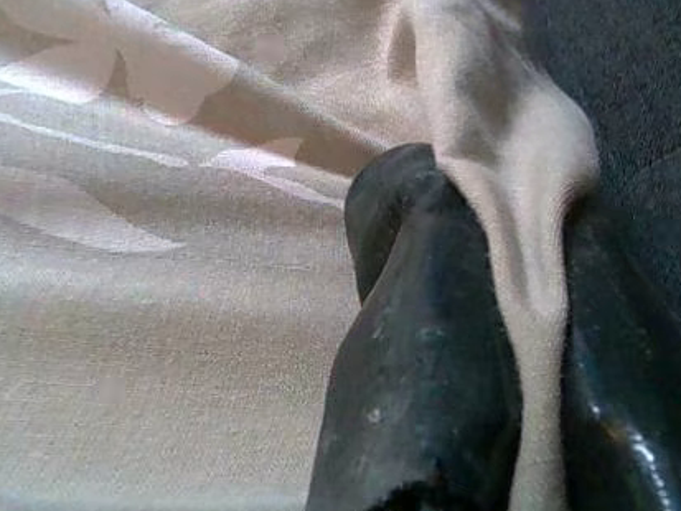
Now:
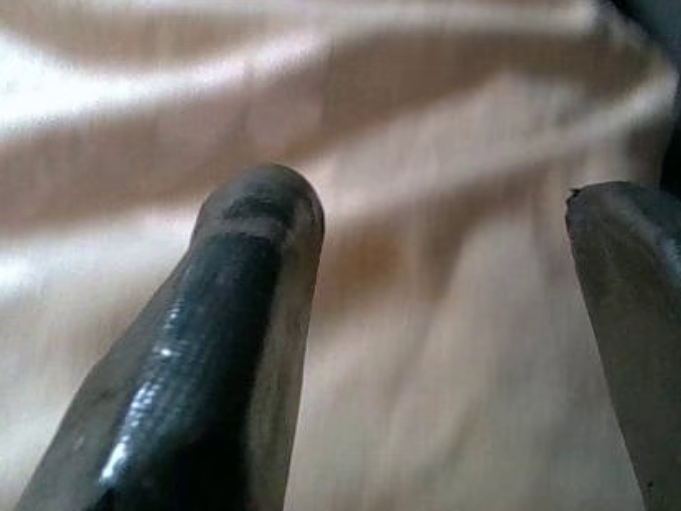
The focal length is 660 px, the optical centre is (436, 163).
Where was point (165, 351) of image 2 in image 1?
on the gripper
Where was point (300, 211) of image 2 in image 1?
on the gripper
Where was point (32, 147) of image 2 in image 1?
out of view
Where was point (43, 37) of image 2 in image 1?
out of view
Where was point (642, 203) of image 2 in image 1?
on the gripper
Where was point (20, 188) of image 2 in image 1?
out of view
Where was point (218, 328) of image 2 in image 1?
on the gripper
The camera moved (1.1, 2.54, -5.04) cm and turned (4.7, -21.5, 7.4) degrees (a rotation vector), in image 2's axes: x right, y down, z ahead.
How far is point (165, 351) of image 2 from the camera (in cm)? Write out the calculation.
Match in image 1: it moves with the camera, so can't triangulate
Depth by eye ≈ 5.8 cm
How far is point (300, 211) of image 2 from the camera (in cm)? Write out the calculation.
Match in image 1: it moves with the camera, so can't triangulate
Depth by eye ≈ 8.6 cm
